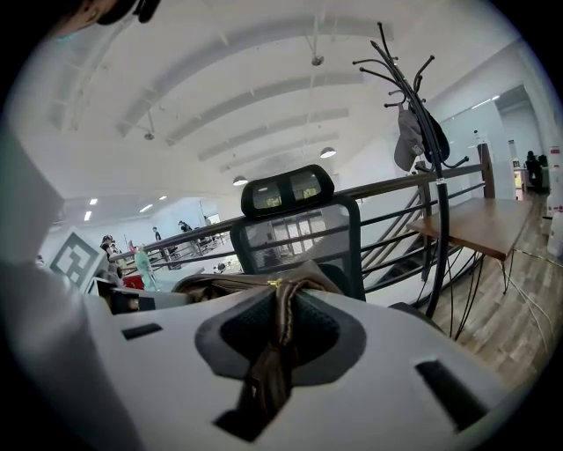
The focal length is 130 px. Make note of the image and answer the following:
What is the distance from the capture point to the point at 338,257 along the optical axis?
466mm

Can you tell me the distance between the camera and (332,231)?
1.591ft

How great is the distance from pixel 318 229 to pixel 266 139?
4.538 meters

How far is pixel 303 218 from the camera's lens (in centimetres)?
50.9

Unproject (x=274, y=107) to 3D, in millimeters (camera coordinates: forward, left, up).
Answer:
(2794, 215, 2974)

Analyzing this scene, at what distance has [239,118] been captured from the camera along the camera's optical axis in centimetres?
295.0

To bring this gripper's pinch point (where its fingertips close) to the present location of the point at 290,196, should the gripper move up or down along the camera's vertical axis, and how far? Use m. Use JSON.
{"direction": "up", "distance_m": 0.153}

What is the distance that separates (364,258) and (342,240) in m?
2.251

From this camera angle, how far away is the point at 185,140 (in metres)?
3.001

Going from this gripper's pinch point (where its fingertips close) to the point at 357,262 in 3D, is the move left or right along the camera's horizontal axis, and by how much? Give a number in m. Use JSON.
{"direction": "right", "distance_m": 0.288}

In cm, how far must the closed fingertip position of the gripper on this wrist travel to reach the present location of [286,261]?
40.2

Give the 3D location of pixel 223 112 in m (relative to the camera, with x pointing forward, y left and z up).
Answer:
(2.593, 1.459, 2.740)

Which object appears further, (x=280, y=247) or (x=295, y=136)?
(x=295, y=136)

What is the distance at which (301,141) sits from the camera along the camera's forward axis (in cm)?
427.7

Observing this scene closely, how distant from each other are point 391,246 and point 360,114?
3.619 meters

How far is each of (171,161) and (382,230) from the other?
20.236 feet

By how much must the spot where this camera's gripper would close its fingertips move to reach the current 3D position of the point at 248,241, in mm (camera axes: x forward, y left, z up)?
(416, 130, -27)

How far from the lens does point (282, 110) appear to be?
2962mm

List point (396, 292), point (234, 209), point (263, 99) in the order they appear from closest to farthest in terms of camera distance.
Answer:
point (396, 292)
point (263, 99)
point (234, 209)

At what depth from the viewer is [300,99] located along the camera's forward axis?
263.7 cm

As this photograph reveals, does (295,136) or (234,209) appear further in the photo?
(234,209)

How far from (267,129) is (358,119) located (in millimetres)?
2772

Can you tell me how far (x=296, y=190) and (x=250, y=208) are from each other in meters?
0.193

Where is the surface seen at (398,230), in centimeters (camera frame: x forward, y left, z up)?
(197.9, -212.3, -15.2)

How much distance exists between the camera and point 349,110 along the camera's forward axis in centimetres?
301.5

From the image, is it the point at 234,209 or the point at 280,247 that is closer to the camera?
the point at 280,247

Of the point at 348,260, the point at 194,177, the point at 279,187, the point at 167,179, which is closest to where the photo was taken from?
the point at 348,260
